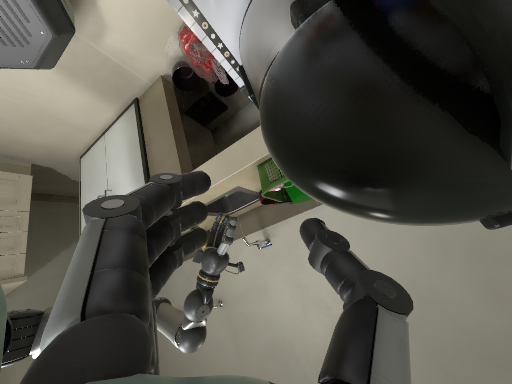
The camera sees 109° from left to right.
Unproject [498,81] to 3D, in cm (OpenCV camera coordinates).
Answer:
(12.5, -5.7, 9.5)

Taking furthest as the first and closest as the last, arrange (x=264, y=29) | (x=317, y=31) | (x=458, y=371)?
(x=458, y=371) → (x=264, y=29) → (x=317, y=31)

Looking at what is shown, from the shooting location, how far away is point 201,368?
1425mm

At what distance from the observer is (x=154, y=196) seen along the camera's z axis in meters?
0.084

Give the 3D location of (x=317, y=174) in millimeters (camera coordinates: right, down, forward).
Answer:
(52, -15, 154)

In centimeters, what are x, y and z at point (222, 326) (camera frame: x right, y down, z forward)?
(-25.4, 101.8, 139.1)

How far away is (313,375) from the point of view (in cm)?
106.5

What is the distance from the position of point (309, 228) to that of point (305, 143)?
0.246 ft

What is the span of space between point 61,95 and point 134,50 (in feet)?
1.745

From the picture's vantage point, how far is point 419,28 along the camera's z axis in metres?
0.138

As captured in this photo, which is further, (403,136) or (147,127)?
(147,127)

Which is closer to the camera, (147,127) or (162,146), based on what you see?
(162,146)

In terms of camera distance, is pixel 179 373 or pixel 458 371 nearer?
pixel 458 371

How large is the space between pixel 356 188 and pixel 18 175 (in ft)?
6.927

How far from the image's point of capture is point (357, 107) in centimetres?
13.9

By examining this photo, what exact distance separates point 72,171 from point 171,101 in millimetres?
1312

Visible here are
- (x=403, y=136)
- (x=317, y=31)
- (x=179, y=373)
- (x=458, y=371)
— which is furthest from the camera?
(x=179, y=373)

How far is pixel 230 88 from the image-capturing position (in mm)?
1262

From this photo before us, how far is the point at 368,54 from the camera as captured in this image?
0.147m

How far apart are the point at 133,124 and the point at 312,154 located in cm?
138.6

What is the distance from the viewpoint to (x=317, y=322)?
1095 mm

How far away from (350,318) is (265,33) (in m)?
0.434

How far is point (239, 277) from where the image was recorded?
1.383 meters
